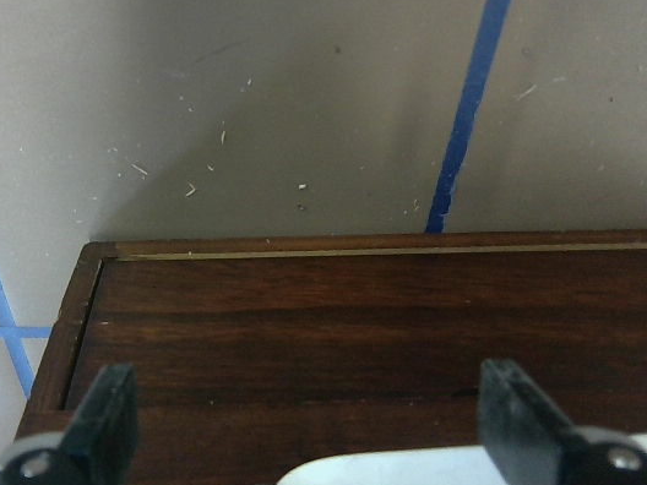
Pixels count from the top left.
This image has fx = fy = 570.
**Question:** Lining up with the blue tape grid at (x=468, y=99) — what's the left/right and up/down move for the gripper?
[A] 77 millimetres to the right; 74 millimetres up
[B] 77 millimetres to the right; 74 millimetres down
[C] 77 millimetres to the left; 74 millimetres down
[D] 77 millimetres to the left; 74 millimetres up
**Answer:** A

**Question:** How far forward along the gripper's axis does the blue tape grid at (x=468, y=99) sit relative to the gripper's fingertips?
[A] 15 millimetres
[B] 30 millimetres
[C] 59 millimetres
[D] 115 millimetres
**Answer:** D

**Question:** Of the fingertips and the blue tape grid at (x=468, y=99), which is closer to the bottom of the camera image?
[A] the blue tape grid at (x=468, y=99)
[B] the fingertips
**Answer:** B

